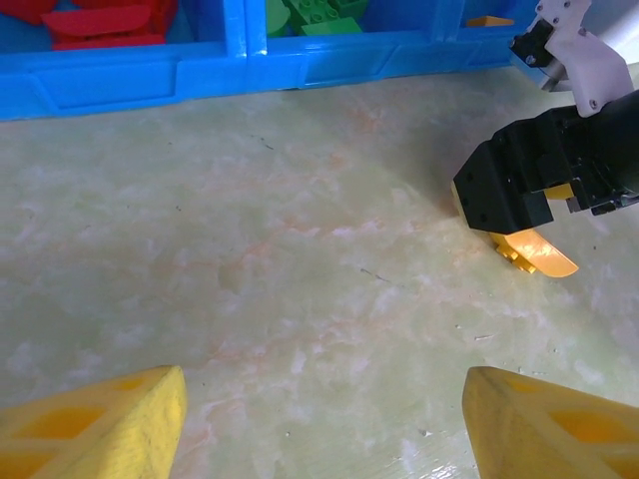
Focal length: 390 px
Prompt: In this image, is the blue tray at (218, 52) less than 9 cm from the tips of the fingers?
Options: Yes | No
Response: No

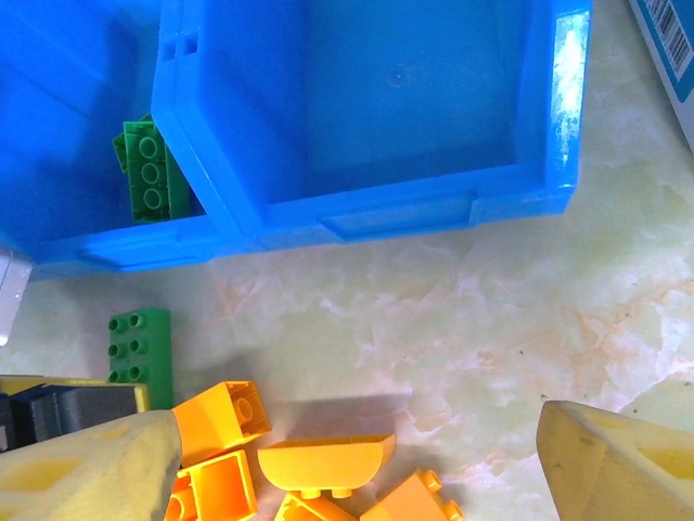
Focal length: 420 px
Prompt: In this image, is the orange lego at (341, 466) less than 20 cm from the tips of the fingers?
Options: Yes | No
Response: Yes

